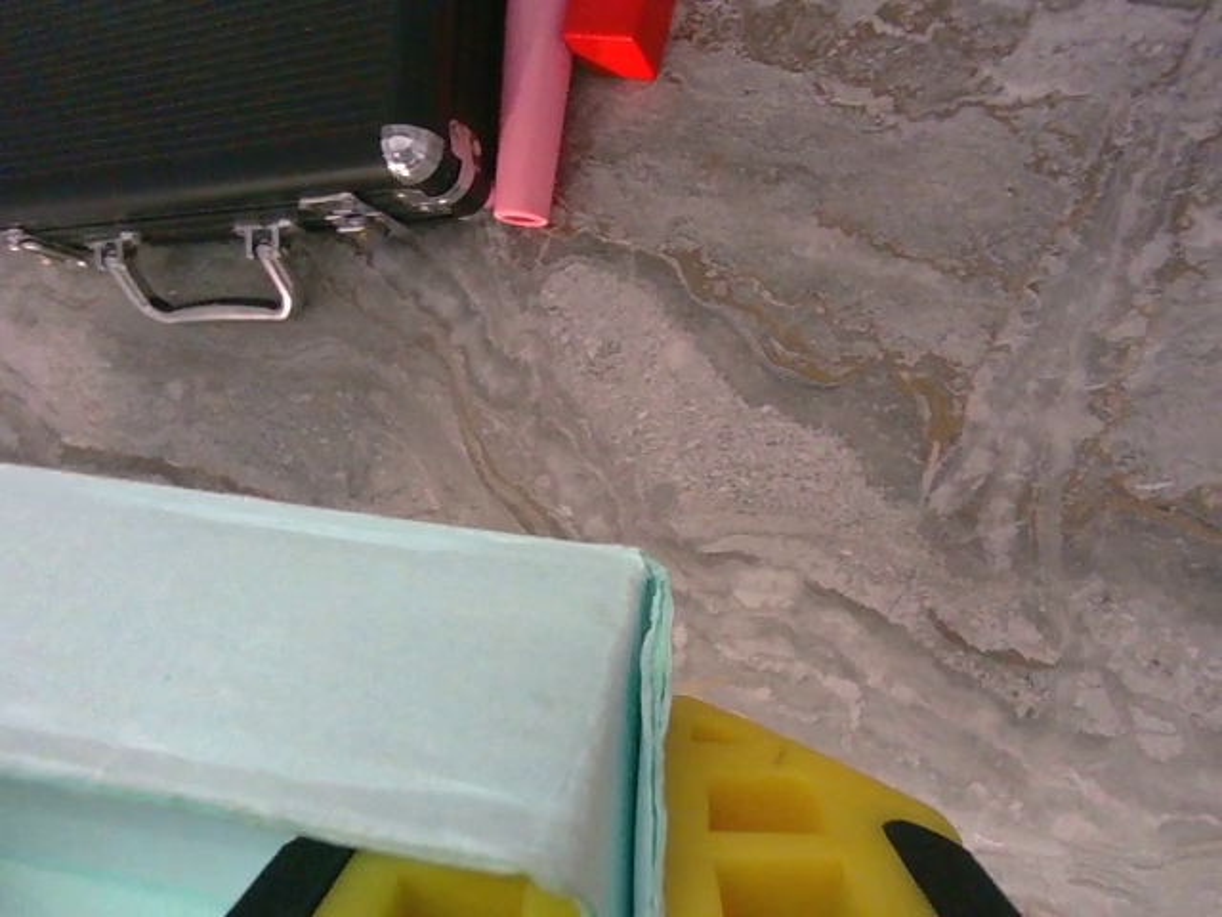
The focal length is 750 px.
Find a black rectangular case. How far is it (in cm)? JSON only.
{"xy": [167, 123], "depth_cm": 29.6}
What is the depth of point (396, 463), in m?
0.327
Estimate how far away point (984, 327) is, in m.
0.248
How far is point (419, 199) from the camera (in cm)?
28.2
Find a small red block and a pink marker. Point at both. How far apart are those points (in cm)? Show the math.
Small red block: pixel (617, 37), depth: about 26.7 cm
Pink marker: pixel (531, 96), depth: about 28.3 cm
Gap in the image plane: about 3.5 cm
Depth gap = 28.3 - 26.7 = 1.6 cm
Straight-line distance = sqrt(gap in the image plane^2 + depth gap^2) = sqrt(3.5^2 + 1.6^2) = 3.8 cm
